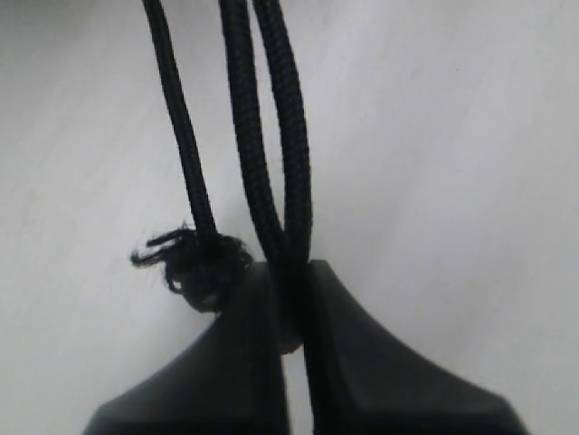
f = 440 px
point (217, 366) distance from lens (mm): 68
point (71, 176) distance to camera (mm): 245
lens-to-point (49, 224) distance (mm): 245
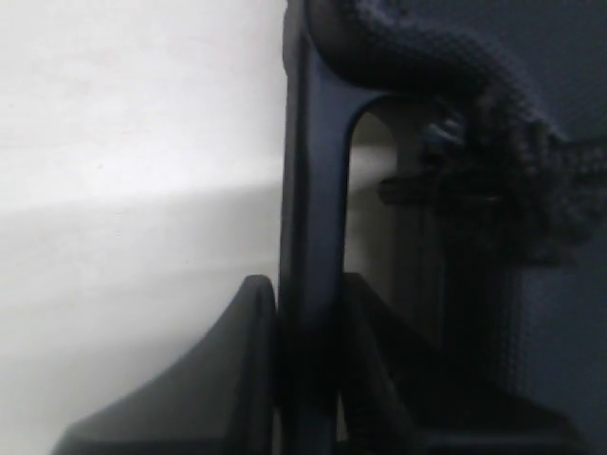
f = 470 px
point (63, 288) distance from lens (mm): 186
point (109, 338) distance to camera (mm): 187
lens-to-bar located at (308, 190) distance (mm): 101
